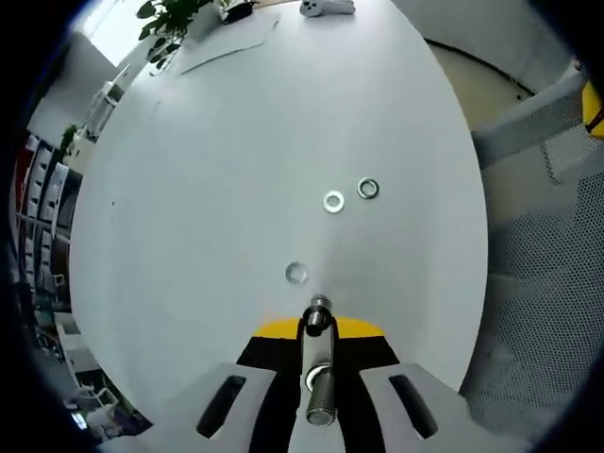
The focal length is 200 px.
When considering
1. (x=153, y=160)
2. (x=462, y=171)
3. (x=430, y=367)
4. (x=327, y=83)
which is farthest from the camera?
(x=153, y=160)

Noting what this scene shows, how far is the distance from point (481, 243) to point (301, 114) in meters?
0.235

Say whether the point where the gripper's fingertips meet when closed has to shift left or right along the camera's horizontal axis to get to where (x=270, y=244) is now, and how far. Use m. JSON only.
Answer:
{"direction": "left", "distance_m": 0.036}

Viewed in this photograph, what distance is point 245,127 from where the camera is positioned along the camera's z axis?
207mm

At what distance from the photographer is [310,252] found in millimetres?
169

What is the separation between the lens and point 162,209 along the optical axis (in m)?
0.208

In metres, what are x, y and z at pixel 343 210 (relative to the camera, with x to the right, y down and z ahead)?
(0.026, -0.016, 0.171)

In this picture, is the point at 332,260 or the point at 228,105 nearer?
the point at 332,260

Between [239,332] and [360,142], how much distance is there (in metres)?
0.220

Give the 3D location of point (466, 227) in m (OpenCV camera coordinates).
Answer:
(0.146, -0.001, 0.150)

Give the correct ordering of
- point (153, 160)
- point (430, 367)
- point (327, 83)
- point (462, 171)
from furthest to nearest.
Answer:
1. point (153, 160)
2. point (327, 83)
3. point (462, 171)
4. point (430, 367)

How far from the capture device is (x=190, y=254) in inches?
7.41

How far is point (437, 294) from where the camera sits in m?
0.145

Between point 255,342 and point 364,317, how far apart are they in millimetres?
105

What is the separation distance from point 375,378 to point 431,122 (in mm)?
240

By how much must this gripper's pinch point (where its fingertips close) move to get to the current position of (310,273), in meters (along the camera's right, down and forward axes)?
(0.000, -0.013, 0.042)

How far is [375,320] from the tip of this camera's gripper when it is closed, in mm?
66

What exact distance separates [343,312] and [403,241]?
0.079m

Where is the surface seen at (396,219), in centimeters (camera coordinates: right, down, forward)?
(7.2, -0.9, 16.3)

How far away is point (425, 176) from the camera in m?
0.165

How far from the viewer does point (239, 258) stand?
178 mm

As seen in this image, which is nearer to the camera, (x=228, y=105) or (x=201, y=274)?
(x=201, y=274)

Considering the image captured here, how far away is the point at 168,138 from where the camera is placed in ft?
0.775

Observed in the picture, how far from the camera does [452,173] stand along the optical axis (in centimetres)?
16.1

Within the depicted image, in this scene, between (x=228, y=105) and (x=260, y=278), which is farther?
(x=228, y=105)

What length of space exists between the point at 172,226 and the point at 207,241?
0.212 feet

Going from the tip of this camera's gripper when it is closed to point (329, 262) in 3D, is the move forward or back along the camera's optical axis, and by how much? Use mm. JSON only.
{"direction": "forward", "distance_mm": 41}
